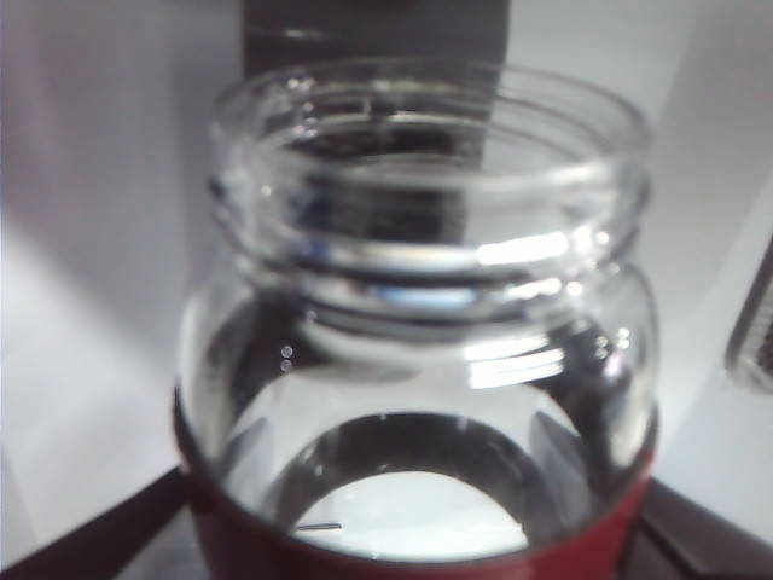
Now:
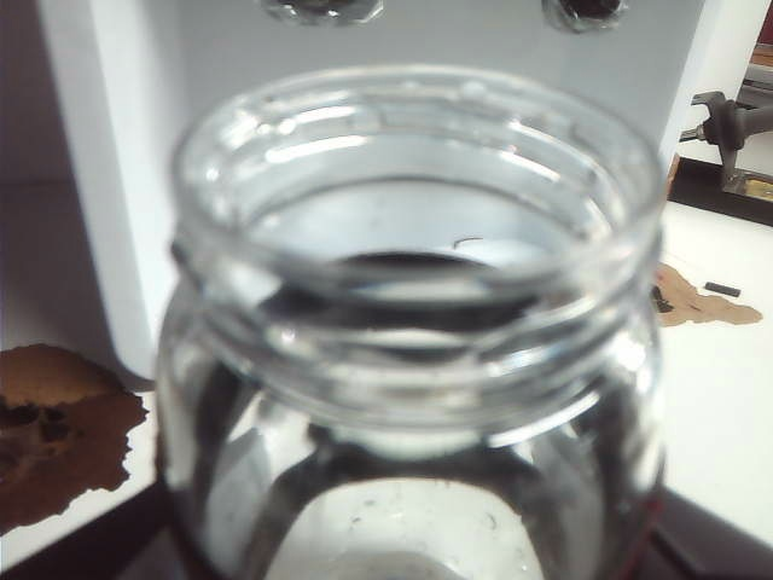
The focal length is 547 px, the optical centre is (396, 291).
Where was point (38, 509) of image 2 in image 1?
out of view
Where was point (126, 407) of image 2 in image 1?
out of view
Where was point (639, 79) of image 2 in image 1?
out of view
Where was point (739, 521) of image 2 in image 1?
out of view
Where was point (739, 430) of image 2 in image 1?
out of view
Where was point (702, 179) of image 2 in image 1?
out of view
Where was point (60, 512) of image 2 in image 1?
out of view
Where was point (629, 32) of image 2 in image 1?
out of view
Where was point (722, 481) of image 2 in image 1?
out of view
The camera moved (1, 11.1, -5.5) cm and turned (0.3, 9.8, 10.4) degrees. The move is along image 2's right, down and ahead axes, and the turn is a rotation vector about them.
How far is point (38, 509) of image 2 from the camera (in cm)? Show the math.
Match in image 1: out of view, so can't triangulate
Depth: about 19.2 cm
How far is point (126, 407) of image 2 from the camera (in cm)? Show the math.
Match in image 1: out of view, so can't triangulate
Depth: about 22.9 cm
